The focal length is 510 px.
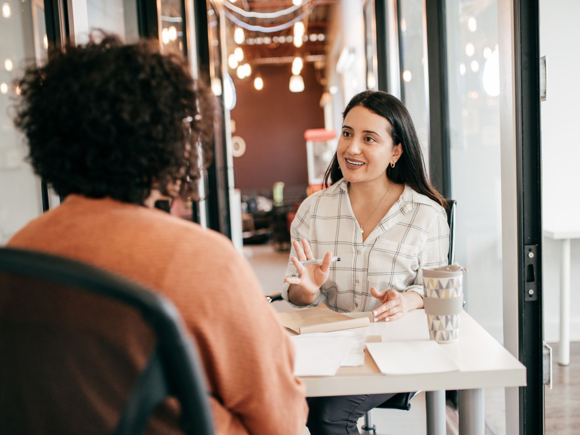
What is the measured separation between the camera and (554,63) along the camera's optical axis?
5.59ft

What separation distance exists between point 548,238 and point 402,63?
239 cm

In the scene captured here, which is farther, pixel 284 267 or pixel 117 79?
pixel 284 267

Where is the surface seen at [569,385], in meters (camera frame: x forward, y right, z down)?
(2.44, 1.34, 0.81)

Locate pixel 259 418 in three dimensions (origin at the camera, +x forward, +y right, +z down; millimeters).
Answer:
(831, -49, 325)

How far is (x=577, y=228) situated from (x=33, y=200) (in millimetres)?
2040

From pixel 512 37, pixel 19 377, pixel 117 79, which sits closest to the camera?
pixel 19 377

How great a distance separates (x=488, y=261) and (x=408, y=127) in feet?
2.37

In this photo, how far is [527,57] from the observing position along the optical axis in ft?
5.25

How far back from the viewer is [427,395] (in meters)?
1.73

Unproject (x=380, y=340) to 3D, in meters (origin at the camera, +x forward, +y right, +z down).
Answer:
(1.28, 0.23, 0.31)

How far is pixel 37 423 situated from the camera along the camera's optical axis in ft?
2.25

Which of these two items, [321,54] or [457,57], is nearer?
[457,57]

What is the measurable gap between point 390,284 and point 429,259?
0.17 m

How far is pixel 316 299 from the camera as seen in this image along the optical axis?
1.86 meters

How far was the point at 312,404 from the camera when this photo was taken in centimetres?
161

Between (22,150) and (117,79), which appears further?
(22,150)

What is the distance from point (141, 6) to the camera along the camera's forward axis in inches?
135

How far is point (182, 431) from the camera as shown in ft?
2.21

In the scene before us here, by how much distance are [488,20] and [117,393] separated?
203cm

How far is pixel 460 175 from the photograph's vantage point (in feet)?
8.63

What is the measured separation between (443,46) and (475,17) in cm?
50

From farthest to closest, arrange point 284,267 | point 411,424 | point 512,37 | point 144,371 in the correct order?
point 284,267, point 411,424, point 512,37, point 144,371
